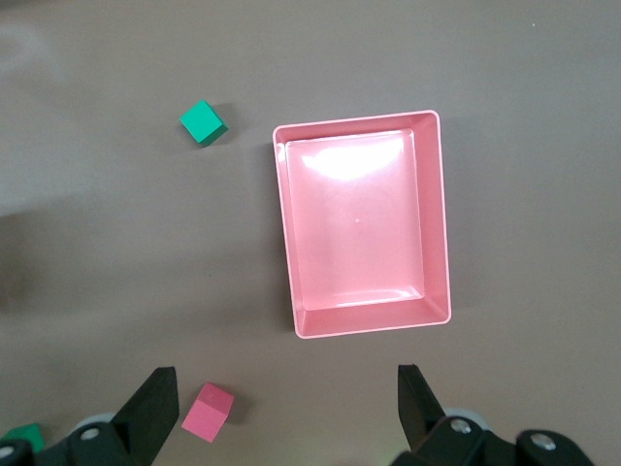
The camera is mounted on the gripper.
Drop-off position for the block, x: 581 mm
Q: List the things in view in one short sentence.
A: There is a pink tray, a pink block, two green blocks and two black gripper fingers on a grey surface.
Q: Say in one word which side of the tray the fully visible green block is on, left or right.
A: Left
Q: How far apart are the pink tray at (360, 220) and the spot at (147, 28) in real space, point to point?
A: 47.3 cm.
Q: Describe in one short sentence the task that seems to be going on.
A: A robot seems to be about to pick up small blocks and put them in a tray.
Q: Tell me how far into the scene the pink tray at (360, 220) sits, measured from the camera.
A: 64.9 cm.
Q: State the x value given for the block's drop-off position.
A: 581 mm
